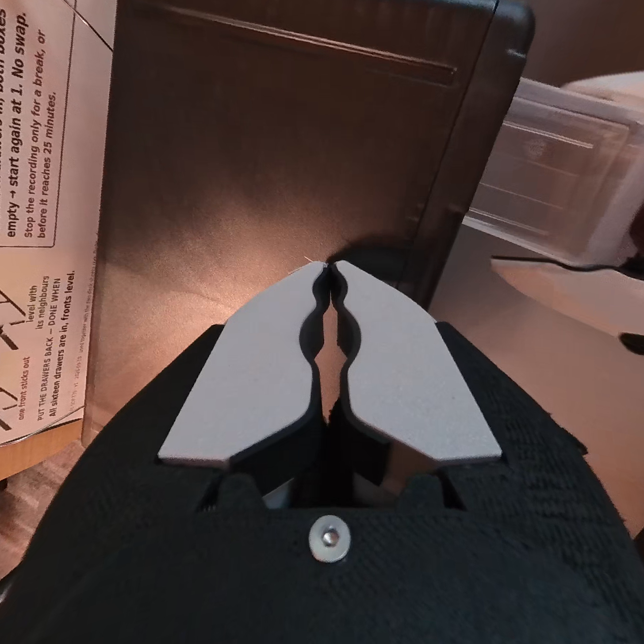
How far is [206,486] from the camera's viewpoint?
63mm

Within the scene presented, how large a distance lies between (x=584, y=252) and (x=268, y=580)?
0.504ft

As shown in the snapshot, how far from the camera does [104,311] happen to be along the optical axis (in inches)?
7.43

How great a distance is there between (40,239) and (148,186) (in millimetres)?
92

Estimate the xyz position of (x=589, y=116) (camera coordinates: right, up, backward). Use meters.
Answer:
(0.105, 0.081, -0.129)

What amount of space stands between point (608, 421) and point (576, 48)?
0.322 metres

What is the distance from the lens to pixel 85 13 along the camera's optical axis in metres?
0.165

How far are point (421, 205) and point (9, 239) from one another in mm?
212

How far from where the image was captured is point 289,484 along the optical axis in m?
0.174

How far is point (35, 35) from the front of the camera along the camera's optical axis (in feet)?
0.515

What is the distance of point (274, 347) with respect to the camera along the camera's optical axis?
0.089 meters

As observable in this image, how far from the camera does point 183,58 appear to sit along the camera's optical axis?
0.445 feet

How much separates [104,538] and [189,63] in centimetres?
15.8

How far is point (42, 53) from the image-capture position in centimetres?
16.2

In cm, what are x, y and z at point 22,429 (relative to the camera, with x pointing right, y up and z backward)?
(-20.5, -7.1, -25.9)

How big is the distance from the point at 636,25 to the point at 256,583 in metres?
0.400

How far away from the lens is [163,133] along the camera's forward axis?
14.8cm

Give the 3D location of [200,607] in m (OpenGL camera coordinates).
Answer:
(-0.015, -0.034, -0.047)
